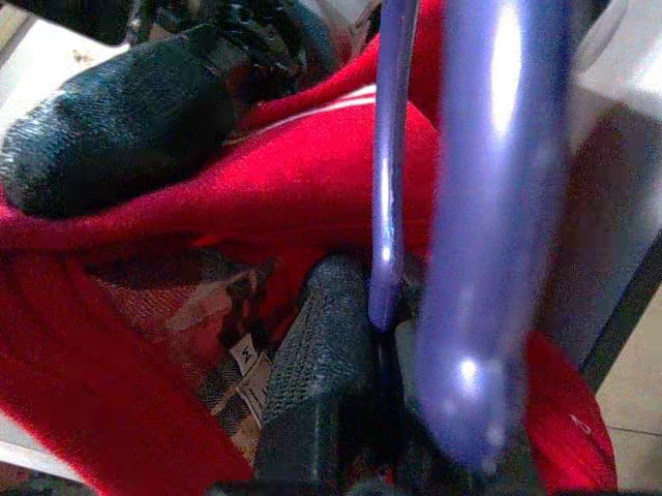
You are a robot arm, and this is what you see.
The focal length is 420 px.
Estimate depth: point (33, 377). In centimeters, please. No need to be exact. Tell me briefly. Answer: Looks like 7 centimetres.
I need the depth offset of point (330, 101) relative to point (460, 257), please. In centimeters, please. No need to be exact. Answer in a sentence. Answer: It's 5 centimetres farther away.
What's the camera's distance to point (270, 158), in centimeters? No need to be exact. Tell me briefly. Answer: Estimated at 9 centimetres.
What's the straight distance from point (514, 194) over to point (33, 377), in centimeters? No need to be exact. Answer in a sentence. Answer: I'd say 8 centimetres.
So how far away from us is point (241, 318) in this picture, in centimeters? No need to be exact. Tell me briefly. Answer: About 11 centimetres.
